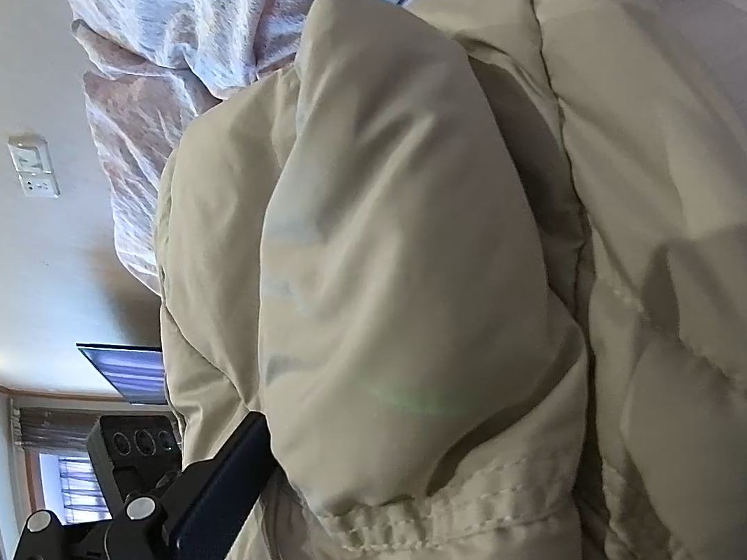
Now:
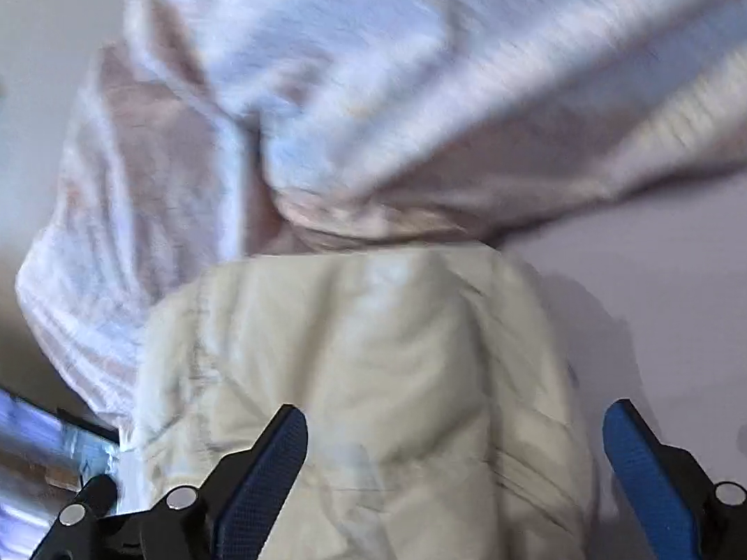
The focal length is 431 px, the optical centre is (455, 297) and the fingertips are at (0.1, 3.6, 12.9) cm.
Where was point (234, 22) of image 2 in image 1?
[129, 20]
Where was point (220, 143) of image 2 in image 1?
[176, 87]
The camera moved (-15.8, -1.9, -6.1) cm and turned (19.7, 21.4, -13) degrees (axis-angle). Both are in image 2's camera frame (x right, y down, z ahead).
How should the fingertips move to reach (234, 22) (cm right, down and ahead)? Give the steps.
Same point in image 1: (129, 20)
Lens distortion: too large to triangulate
Estimated depth ≈ 19.2 cm
Right of the camera ≈ -13.2 cm
Down from the camera ≈ -16.4 cm
Offset = (right, down, depth) - fingertips = (-13.2, -16.4, 19.2) - (0.1, 3.6, 12.9) = (-13.3, -20.0, 6.3) cm
Would the fingertips close on that exact spot? no
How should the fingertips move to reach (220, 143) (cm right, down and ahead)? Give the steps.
Same point in image 1: (176, 87)
Lens distortion: too large to triangulate
Estimated depth ≈ 26.2 cm
Right of the camera ≈ -16.9 cm
Down from the camera ≈ -11.1 cm
Offset = (right, down, depth) - fingertips = (-16.9, -11.1, 26.2) - (0.1, 3.6, 12.9) = (-17.0, -14.7, 13.3) cm
Would the fingertips close on that exact spot? no
